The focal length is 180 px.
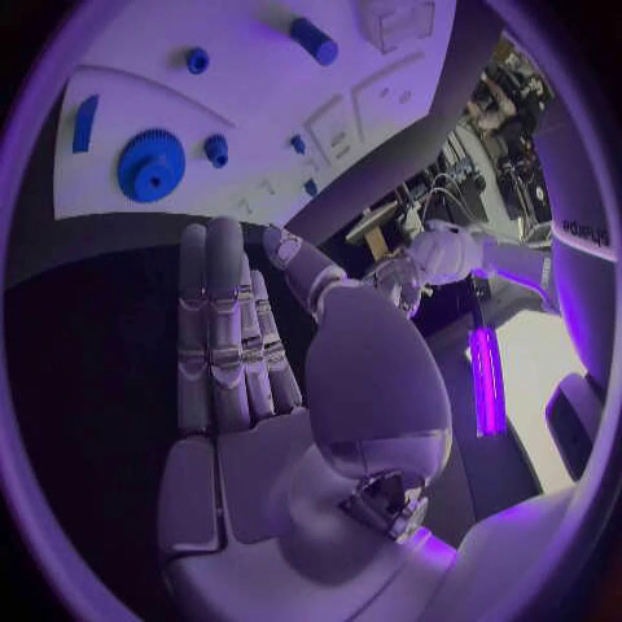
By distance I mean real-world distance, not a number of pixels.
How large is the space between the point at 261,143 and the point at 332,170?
172mm

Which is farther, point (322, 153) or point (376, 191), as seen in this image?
point (376, 191)

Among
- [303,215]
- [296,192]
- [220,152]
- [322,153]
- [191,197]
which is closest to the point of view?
[220,152]

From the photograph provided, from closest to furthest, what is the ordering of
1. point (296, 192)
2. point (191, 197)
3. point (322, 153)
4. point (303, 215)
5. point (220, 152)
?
1. point (220, 152)
2. point (191, 197)
3. point (322, 153)
4. point (296, 192)
5. point (303, 215)

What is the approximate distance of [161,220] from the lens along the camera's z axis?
0.17 metres

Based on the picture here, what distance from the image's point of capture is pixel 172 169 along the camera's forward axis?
0.10m

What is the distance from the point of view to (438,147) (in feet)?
1.19

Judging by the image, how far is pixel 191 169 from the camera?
13.2cm

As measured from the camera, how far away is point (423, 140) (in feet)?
1.00

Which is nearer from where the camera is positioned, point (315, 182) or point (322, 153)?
point (322, 153)

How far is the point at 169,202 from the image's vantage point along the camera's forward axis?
0.475 feet

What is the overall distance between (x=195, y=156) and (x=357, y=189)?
416 millimetres

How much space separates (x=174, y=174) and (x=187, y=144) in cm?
2.6

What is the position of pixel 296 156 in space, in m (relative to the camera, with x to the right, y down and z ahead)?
(-0.013, -0.174, 0.209)

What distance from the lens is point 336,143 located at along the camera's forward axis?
8.21 inches

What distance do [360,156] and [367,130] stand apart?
70 mm

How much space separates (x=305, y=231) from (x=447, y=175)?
2.089 feet

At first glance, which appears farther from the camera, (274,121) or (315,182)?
(315,182)

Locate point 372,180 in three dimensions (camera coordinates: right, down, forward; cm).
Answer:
(18.5, -28.7, 41.1)

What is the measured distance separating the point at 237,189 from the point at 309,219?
273 mm

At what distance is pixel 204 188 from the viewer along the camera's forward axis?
165mm

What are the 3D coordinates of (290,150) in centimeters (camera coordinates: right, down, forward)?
(-1.9, -16.9, 19.4)

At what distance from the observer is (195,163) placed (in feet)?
0.43
